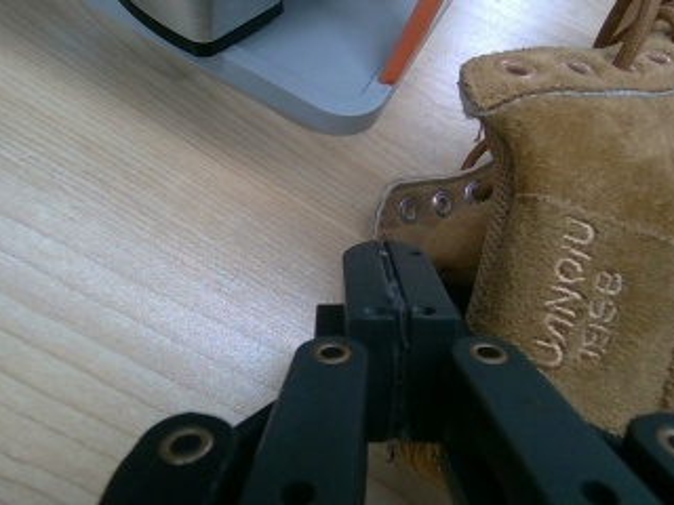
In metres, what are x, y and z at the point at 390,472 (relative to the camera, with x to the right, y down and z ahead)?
(0.017, 0.068, 0.140)

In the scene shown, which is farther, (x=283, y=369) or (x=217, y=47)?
(x=217, y=47)

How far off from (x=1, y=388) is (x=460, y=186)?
0.522 ft

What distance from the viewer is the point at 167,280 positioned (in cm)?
15.0

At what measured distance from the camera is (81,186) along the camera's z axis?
158mm

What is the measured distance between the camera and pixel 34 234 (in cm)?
14.7

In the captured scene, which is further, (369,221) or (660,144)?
(369,221)

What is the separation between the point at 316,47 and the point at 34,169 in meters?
0.120

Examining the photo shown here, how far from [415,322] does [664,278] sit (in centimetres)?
6.2

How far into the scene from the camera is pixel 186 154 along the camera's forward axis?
17.2 cm

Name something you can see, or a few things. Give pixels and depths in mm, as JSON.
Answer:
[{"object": "grey two-level shoe rack", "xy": [319, 72], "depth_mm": 191}, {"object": "matching boot", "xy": [635, 158], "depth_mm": 103}]

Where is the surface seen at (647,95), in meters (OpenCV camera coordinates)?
(0.071, -0.036, 0.103)

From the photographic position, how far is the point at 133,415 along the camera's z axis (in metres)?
0.132

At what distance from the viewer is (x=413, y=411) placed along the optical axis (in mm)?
78

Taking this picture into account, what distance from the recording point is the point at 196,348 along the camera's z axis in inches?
5.64

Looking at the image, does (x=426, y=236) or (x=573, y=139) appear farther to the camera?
(x=426, y=236)

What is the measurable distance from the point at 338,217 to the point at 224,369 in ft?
0.226

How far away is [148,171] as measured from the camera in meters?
0.165
